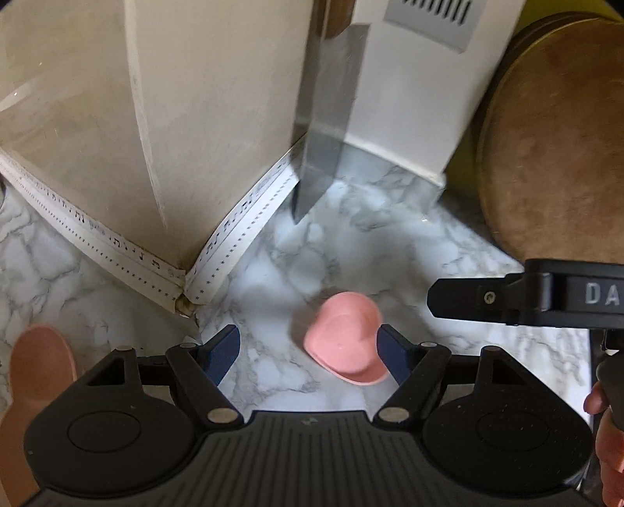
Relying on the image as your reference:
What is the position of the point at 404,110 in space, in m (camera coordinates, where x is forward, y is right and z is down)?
(0.265, 0.100, -0.156)

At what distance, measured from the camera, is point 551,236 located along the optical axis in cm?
28.1

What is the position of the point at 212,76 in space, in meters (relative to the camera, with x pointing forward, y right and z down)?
(0.105, -0.043, -0.081)

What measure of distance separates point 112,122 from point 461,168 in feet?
1.202

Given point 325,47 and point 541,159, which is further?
point 541,159

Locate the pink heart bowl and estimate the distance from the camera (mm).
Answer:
[345, 339], 235 mm

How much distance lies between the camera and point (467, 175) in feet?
1.071

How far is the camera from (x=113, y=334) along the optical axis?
200 mm

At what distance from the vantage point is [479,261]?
12.73 inches

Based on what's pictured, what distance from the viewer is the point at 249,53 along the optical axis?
11.8 centimetres

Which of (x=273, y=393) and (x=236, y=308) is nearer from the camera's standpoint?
(x=273, y=393)

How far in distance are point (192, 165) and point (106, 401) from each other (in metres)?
0.111

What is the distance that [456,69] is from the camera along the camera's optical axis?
208 millimetres

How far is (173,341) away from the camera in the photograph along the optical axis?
209 mm

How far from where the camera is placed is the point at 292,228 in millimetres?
296

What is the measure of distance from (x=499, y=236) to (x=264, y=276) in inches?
11.71

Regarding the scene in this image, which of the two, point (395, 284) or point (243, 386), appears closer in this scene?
point (243, 386)

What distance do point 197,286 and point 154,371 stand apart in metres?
0.099
